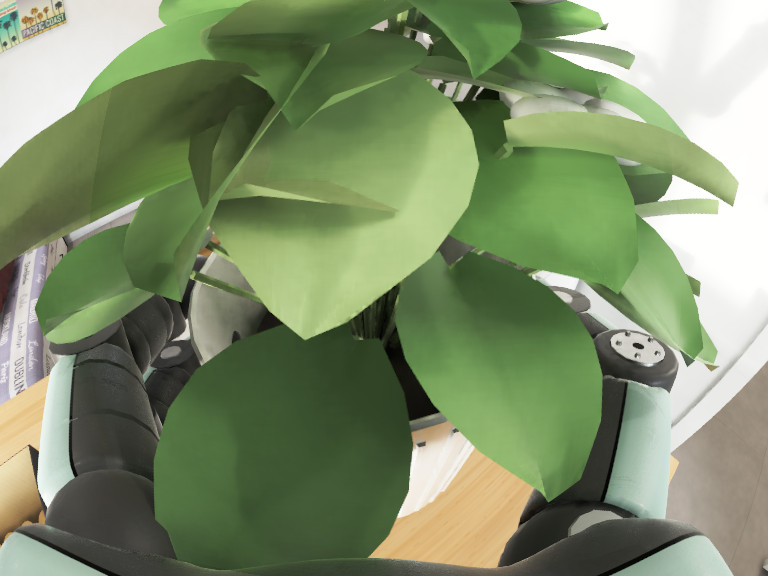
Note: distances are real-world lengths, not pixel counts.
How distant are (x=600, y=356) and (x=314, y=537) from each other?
0.262ft

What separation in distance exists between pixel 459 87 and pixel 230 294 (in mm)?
124

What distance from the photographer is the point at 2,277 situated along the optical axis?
1213 mm

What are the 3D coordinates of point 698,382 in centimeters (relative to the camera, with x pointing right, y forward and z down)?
(84.2, 74.4, 25.3)

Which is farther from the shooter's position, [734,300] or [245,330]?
[734,300]

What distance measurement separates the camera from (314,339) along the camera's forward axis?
0.061m

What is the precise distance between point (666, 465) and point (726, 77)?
2.731 feet

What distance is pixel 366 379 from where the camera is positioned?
0.200 feet

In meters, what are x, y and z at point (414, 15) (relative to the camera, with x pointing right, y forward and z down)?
(0.009, 0.088, -0.078)

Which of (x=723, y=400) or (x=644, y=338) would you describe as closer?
(x=644, y=338)

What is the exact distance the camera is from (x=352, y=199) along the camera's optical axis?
0.039m

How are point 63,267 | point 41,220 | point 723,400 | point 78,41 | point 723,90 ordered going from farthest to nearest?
point 78,41 > point 723,400 > point 723,90 > point 63,267 > point 41,220

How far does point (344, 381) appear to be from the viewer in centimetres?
6.0

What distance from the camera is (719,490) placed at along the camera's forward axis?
3.140ft

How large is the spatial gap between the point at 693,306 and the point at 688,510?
1653 millimetres

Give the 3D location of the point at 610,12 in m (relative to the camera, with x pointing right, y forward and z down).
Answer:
(0.481, 0.549, -0.585)

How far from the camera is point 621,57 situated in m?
0.071

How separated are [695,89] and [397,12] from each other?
838mm

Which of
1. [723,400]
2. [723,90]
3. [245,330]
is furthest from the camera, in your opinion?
[723,400]

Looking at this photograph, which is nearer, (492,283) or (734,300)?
(492,283)

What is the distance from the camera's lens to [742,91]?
16.33 inches

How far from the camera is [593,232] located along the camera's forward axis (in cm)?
4.6
